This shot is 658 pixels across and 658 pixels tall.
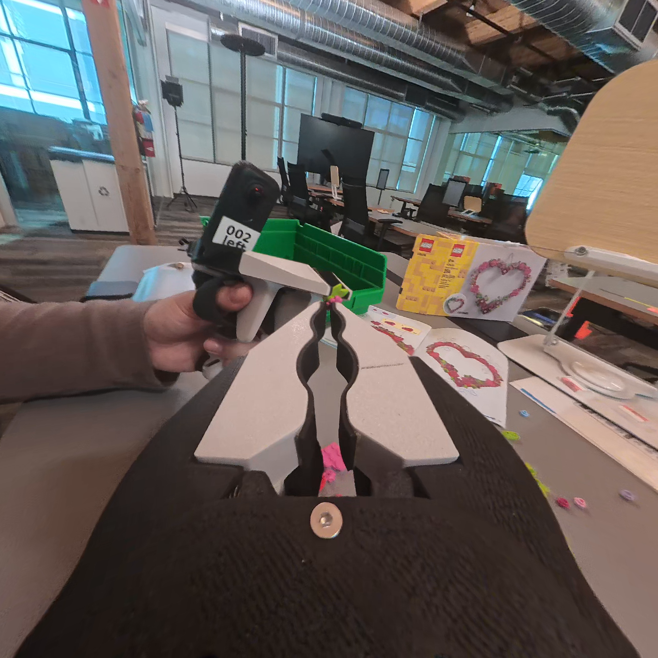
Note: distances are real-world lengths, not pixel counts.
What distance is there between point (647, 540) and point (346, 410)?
0.311 m

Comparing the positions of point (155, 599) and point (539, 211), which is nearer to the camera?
point (155, 599)

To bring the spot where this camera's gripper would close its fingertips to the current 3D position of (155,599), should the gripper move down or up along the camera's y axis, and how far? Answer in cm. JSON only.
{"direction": "down", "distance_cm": 5.4}

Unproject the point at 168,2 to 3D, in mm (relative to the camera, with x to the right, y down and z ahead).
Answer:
(-2703, -5490, 4648)

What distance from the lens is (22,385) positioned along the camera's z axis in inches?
8.66

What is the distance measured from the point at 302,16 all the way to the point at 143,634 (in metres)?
6.014

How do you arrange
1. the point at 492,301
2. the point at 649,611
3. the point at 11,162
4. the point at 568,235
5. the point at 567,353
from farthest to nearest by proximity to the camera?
the point at 11,162, the point at 492,301, the point at 567,353, the point at 568,235, the point at 649,611

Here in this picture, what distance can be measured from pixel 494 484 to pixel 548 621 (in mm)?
22

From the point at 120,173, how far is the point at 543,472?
312.3 centimetres

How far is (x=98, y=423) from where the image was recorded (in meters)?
0.229

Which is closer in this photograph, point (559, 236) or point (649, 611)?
point (649, 611)

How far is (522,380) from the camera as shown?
0.377m

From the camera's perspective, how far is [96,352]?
22.2 cm

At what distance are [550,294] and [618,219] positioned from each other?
425.3 cm

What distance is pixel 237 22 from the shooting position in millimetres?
4867

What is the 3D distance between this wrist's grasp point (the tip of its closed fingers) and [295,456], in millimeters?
94

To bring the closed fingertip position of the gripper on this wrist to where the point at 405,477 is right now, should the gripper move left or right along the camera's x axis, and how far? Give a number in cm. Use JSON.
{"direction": "right", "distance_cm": 1.7}

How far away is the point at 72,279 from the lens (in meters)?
2.129

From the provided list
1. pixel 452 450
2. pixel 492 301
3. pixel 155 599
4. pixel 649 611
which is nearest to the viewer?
pixel 155 599

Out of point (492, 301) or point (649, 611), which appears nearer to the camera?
point (649, 611)

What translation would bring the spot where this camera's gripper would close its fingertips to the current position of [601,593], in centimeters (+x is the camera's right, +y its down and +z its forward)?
(17.6, 18.4, 2.5)

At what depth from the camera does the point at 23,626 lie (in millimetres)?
132

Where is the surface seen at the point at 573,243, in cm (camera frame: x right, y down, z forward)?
(32.5, -11.4, 36.6)

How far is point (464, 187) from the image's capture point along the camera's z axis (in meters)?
3.423

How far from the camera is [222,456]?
6.5cm

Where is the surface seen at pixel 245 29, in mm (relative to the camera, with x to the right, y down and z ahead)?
(-1459, -5240, 4827)

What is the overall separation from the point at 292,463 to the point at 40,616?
0.591 ft
